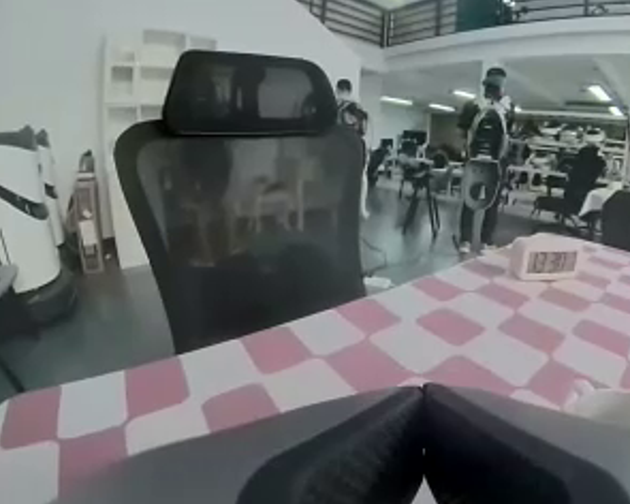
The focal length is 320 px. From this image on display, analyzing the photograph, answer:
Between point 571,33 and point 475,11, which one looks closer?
point 571,33

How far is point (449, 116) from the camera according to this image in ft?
18.328

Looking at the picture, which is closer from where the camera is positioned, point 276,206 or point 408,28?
point 276,206

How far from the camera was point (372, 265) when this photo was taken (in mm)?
2857

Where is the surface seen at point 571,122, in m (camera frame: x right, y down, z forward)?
(3.777, -1.980, 3.611)

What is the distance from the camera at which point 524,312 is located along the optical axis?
41.3cm

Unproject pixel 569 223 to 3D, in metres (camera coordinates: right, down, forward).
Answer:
(3.290, -0.339, 3.353)

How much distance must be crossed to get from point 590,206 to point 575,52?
2.930 metres

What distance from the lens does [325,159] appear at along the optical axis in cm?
73.6

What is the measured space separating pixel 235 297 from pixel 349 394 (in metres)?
0.439

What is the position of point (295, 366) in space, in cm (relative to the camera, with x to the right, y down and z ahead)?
(-2.5, 12.7, 36.4)

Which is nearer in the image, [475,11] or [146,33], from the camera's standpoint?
[146,33]

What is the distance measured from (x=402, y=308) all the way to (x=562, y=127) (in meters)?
5.045

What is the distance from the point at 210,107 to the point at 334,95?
26.5 cm

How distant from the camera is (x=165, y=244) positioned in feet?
2.092

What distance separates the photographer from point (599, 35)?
2545mm

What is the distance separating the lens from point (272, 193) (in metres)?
0.706

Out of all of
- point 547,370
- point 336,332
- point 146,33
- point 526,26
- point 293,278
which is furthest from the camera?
point 526,26

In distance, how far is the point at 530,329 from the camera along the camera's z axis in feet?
1.220

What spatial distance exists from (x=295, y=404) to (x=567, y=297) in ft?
1.507

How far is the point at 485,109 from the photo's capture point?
2.342 metres

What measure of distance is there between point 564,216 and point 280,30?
164.63 inches

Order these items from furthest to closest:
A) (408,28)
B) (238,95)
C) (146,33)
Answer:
(408,28) → (146,33) → (238,95)
